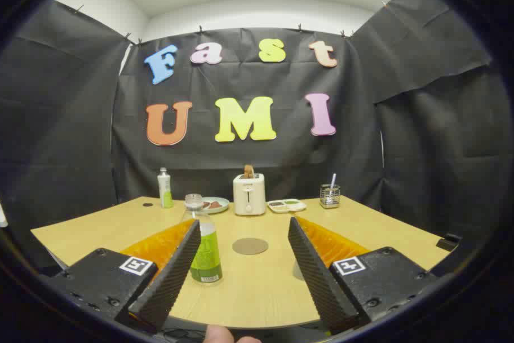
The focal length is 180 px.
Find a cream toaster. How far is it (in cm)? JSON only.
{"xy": [249, 194], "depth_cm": 68.1}
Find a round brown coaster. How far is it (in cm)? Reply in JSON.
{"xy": [250, 246], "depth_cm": 40.7}
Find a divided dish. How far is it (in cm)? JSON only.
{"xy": [287, 205], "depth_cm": 73.6}
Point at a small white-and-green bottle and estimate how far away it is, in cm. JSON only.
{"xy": [165, 189], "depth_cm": 75.1}
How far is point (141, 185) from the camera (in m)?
0.983
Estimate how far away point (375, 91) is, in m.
0.913
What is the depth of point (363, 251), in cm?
7.2
